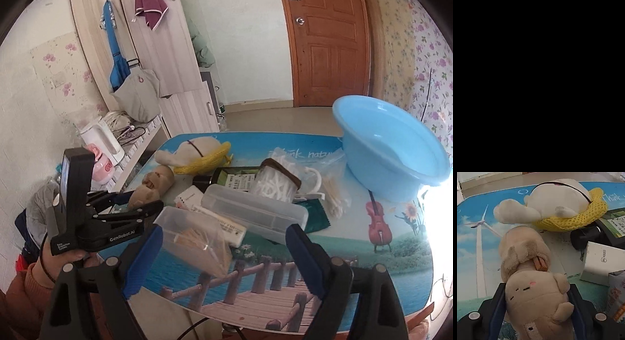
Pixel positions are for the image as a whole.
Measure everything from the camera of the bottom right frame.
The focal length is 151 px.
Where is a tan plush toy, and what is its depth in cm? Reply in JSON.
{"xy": [535, 300], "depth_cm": 8.9}
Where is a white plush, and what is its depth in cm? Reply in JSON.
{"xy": [548, 202], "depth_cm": 14.3}
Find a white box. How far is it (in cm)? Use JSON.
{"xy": [604, 263], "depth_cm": 13.2}
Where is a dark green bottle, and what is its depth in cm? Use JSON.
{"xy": [614, 229], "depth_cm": 16.7}
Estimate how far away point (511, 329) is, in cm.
11.7
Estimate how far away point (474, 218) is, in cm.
22.0
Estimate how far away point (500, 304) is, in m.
0.089
